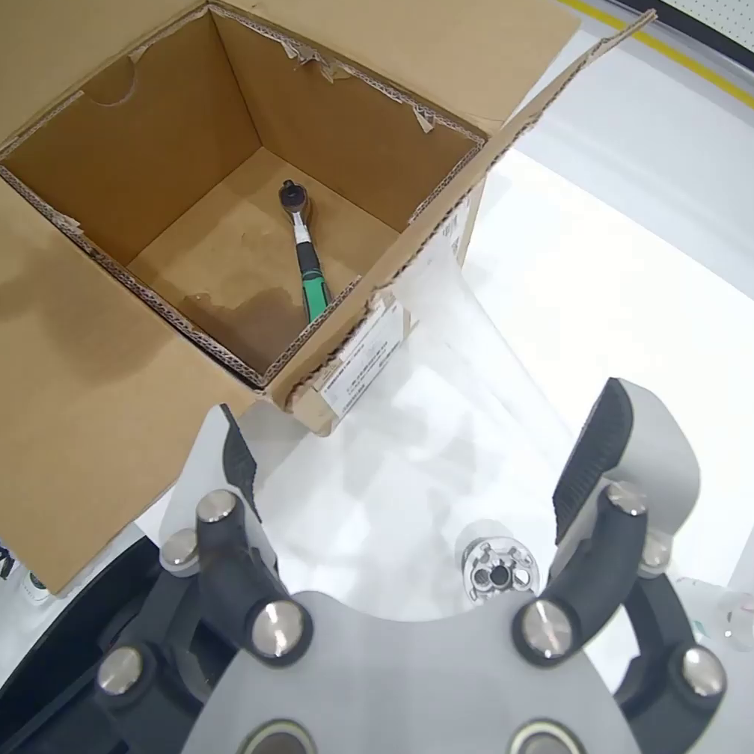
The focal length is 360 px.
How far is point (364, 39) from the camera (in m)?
0.264
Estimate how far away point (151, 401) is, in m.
0.180
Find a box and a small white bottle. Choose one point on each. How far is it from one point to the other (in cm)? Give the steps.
Box: at (143, 120), depth ≈ 30.6 cm
Small white bottle: at (728, 617), depth ≈ 23.3 cm
Offset in the image plane ≈ 61.9 cm
Depth offset = 30.6 − 23.3 = 7.3 cm
Distance = √(offset in the image plane² + depth offset²) = √(61.9² + 7.3²) = 62.3 cm
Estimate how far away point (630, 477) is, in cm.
8.1
